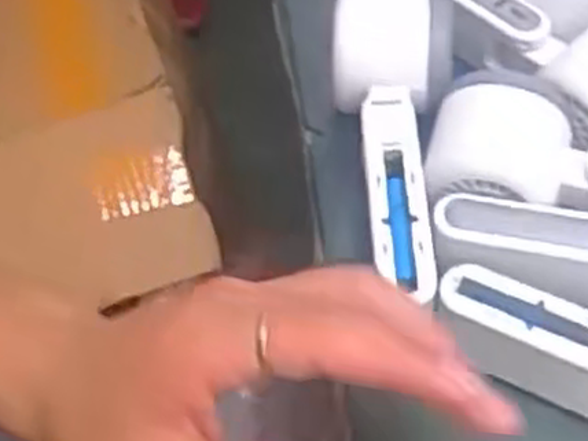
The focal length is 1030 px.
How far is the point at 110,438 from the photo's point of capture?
12.98 inches

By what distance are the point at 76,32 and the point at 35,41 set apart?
3.9 centimetres

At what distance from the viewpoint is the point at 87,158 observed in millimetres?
780

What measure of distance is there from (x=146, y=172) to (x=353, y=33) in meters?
0.339

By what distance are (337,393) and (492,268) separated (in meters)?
0.084

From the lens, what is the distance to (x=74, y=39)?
0.828 m

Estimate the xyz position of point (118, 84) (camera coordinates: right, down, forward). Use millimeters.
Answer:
(-134, -105, 791)

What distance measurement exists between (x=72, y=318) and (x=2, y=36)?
0.545 metres

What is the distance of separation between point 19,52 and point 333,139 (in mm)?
437

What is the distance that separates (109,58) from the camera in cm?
80.5

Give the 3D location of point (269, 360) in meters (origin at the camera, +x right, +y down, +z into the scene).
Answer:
(-0.007, 0.041, 0.310)

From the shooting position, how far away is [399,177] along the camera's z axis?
433 millimetres

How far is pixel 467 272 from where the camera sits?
1.325ft

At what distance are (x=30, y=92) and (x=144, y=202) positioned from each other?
14.9 cm

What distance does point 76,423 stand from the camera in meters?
0.342

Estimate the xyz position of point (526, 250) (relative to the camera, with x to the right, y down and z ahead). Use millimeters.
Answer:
(93, 12, 407)

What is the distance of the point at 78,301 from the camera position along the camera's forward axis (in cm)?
39.2

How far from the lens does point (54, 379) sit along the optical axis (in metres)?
0.357
